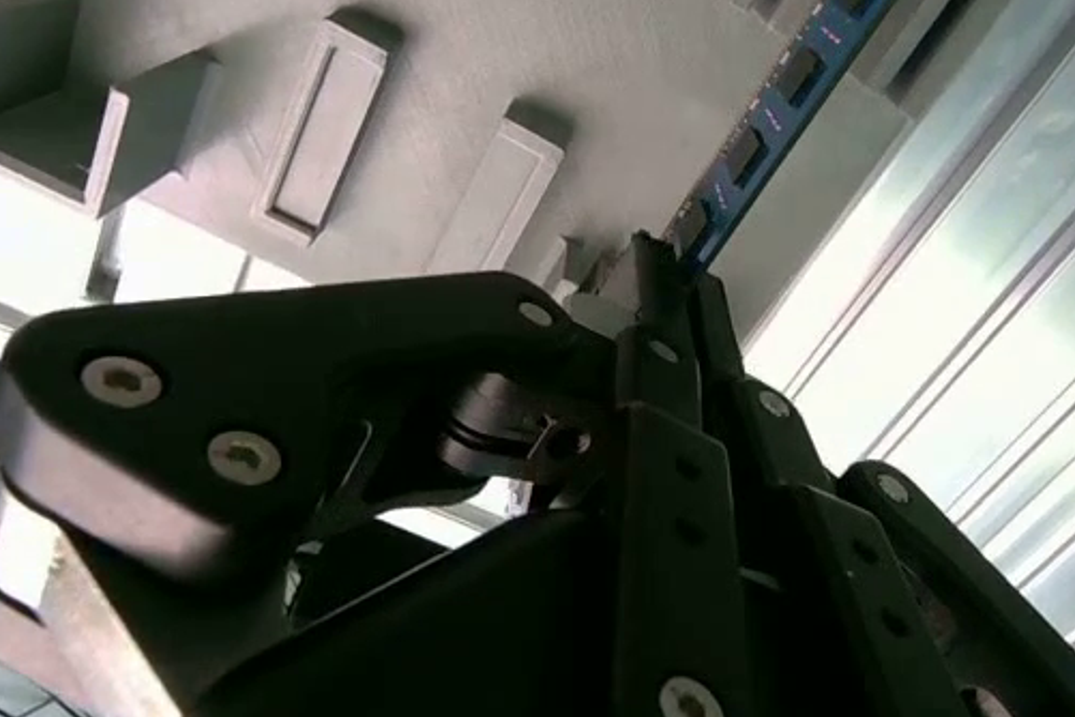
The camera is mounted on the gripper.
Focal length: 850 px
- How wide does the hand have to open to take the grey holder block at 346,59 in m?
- 0.018 m.
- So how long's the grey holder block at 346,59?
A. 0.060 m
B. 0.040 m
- A.
